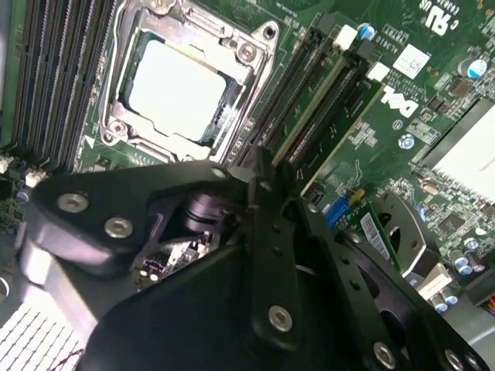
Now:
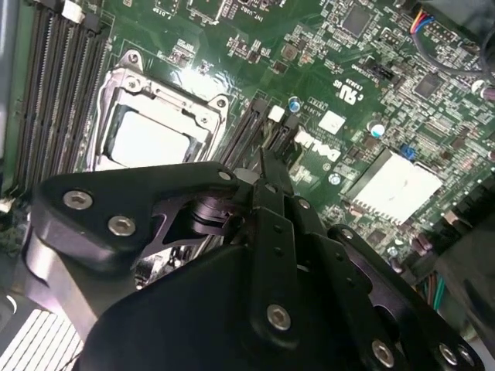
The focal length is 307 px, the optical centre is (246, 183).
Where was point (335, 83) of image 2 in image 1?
[422, 4]
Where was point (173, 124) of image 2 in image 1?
[207, 58]
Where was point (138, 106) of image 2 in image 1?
[164, 33]
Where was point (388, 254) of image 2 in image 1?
[465, 247]
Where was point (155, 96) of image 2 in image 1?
[187, 20]
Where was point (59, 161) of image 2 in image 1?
[67, 111]
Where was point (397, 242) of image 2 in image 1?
[478, 231]
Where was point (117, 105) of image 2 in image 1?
[139, 33]
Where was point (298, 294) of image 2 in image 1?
on the gripper
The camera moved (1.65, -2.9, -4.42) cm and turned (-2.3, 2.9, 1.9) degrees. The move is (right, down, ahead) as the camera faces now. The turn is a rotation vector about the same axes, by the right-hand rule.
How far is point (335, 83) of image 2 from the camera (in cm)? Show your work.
Same point in image 1: (422, 4)
Lens distortion: small
Corrected for the turn = (422, 4) rotated by (2.3, -2.9, -1.9) degrees = (400, -13)
Disparity in y = -13 - 83 = -96 px
Pixels from centre = -13 - 183 = -196 px
Depth = (focal length * move down - pixels from centre * move ahead) / disparity = (307 * (-2.9) - (-196) * (-4.42)) / (-96) = (-890.3 - 866.32) / (-96) = -1756.62 / (-96) = 18.3 cm
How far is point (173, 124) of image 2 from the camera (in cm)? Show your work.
Same point in image 1: (207, 58)
Lens distortion: small
Corrected for the turn = (207, 58) rotated by (2.3, -2.9, -1.9) degrees = (186, 44)
Disparity in y = 44 - 124 = -80 px
Pixels from centre = 44 - 183 = -139 px
Depth = (focal length * move down - pixels from centre * move ahead) / disparity = (307 * (-2.9) - (-139) * (-4.42)) / (-80) = (-890.3 - 614.38) / (-80) = -1504.68 / (-80) = 18.8 cm
